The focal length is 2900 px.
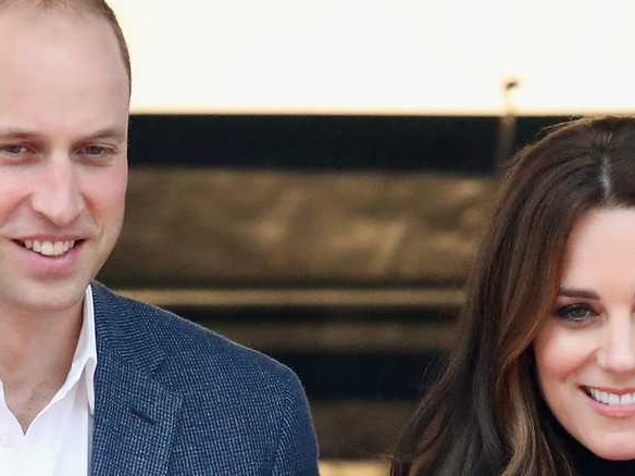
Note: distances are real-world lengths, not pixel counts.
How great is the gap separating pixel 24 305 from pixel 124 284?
4792 millimetres

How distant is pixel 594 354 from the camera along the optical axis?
5.07m

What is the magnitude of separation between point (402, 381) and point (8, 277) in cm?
528

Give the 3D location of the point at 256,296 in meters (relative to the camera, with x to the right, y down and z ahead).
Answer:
(-0.20, 0.19, 9.54)

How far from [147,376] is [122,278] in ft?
14.0

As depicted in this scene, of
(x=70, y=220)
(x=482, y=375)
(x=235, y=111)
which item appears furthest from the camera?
(x=235, y=111)

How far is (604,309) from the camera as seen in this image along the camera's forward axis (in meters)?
5.04

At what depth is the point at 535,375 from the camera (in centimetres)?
542

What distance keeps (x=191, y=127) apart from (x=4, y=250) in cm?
429

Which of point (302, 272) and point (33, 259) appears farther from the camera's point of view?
point (302, 272)

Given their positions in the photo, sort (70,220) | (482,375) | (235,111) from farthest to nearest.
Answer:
(235,111) > (482,375) > (70,220)

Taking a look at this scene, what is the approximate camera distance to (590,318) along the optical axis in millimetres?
5109

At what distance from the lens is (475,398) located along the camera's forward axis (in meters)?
5.48

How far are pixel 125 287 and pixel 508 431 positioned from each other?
407 centimetres

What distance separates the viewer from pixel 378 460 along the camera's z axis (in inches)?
371

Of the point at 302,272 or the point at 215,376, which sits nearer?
the point at 215,376

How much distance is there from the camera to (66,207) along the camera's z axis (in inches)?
178

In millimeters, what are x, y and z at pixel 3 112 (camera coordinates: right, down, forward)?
(-486, -194, 4493)

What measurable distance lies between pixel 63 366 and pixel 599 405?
3.12 feet

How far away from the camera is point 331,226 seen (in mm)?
9422

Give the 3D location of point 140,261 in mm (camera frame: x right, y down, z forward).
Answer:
(-570, 75, 9352)

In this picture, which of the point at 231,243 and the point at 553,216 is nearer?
the point at 553,216

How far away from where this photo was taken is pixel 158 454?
16.1 feet
